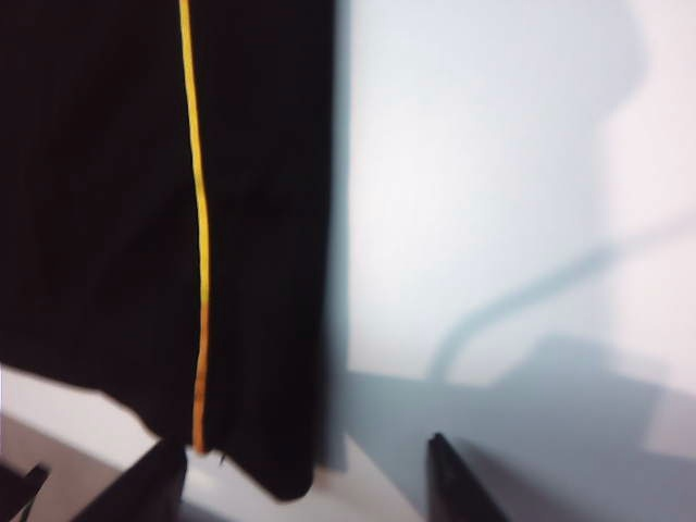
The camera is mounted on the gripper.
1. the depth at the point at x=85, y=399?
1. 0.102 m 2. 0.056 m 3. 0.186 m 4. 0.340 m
3
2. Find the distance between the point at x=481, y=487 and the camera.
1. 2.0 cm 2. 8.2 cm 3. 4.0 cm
2
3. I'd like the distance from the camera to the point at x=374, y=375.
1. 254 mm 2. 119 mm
2
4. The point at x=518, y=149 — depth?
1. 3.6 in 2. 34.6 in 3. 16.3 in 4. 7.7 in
1
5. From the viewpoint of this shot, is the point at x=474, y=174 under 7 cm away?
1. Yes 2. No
2
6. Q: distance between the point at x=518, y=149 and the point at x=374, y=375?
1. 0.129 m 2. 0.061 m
2
